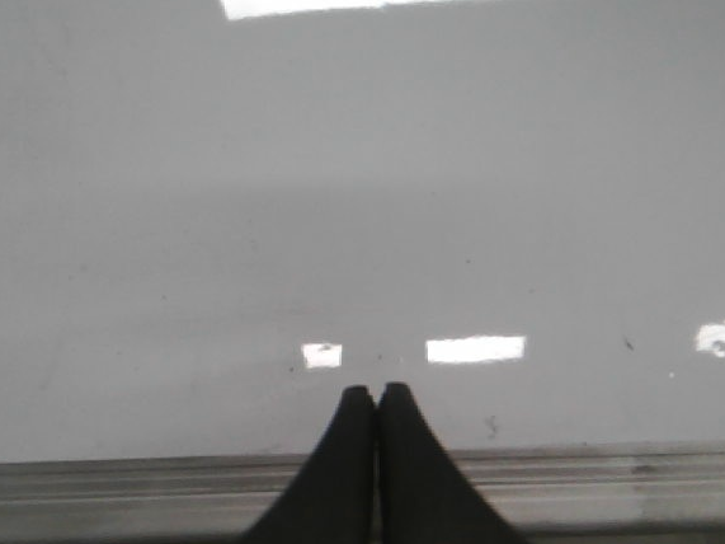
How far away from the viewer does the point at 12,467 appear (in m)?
0.158

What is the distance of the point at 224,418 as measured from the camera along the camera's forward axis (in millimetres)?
161

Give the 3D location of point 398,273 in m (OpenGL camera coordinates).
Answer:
(0.009, 0.000, -0.163)

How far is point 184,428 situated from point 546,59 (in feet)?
0.442

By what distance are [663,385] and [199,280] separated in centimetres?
12.2

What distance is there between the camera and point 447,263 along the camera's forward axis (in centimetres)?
16.2

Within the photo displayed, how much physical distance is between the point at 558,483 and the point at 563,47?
0.112 metres

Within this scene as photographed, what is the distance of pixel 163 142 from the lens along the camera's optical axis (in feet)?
0.548

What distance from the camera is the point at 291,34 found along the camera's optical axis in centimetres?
16.7

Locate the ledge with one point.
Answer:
(629, 478)

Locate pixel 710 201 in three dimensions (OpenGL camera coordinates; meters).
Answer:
(0.091, 0.018, -0.161)

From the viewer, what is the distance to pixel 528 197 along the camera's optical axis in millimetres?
162

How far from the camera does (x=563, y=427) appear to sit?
6.08 inches

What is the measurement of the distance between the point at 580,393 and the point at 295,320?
76mm

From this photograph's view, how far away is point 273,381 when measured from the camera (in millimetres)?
162
